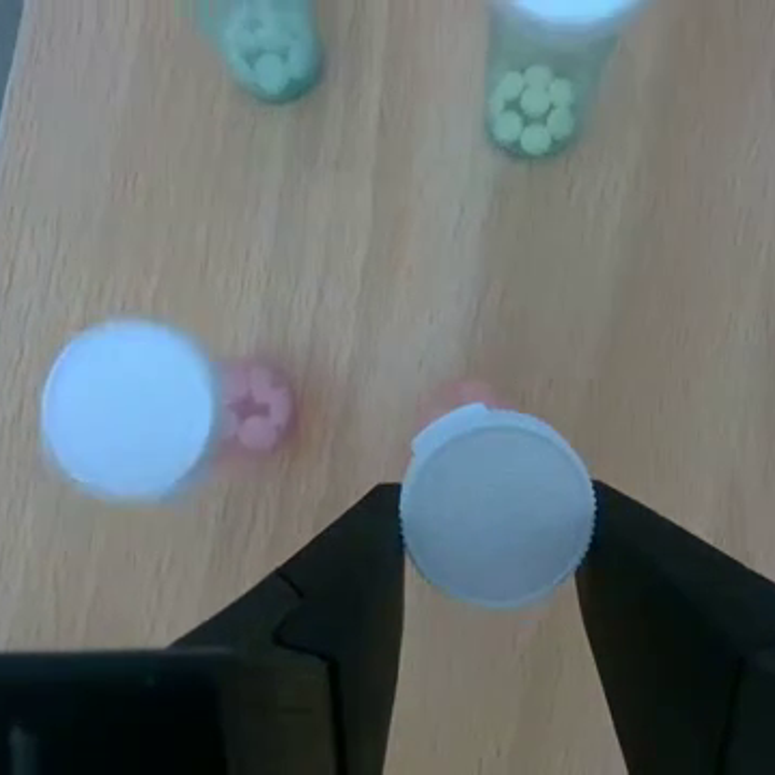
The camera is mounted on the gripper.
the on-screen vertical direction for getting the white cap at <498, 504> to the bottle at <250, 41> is up
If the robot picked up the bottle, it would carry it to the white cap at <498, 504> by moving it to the right in the frame.
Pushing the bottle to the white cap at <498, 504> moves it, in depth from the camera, closer
